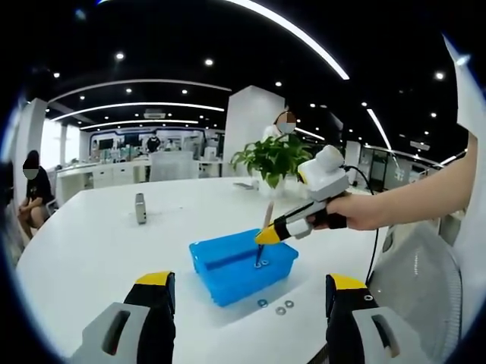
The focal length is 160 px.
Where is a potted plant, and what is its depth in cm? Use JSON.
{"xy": [276, 157], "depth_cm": 68.3}
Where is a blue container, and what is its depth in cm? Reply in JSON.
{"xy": [225, 259], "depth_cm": 30.7}
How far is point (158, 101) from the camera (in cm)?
319.1
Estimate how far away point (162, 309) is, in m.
0.059
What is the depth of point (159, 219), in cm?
45.1
